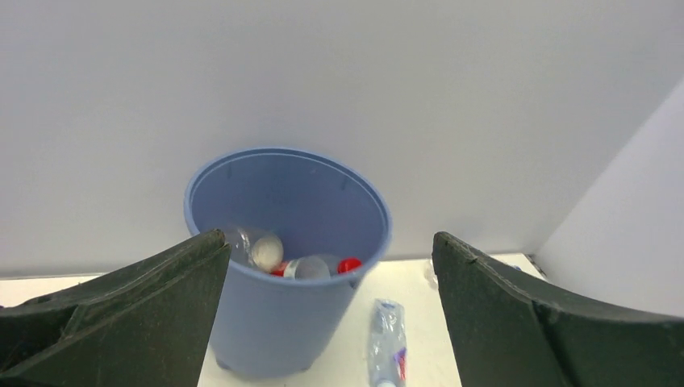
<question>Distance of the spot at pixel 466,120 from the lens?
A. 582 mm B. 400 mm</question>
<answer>A</answer>
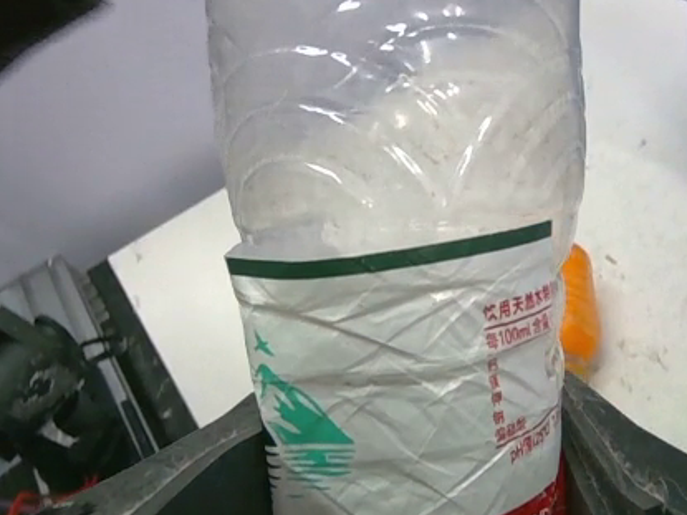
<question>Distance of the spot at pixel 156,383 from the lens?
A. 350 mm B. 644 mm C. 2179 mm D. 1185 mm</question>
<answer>B</answer>
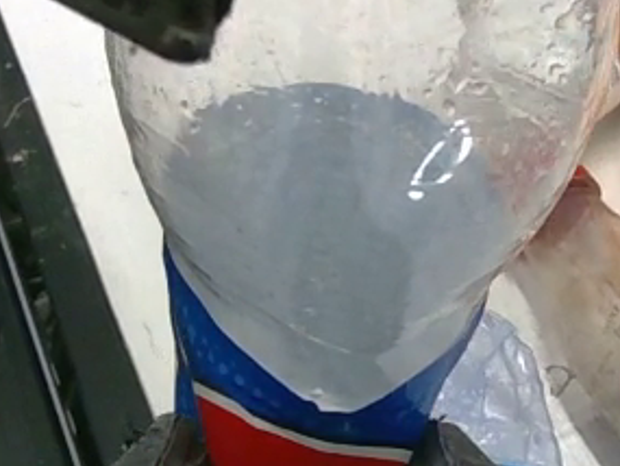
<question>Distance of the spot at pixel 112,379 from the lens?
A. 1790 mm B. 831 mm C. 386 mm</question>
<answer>C</answer>
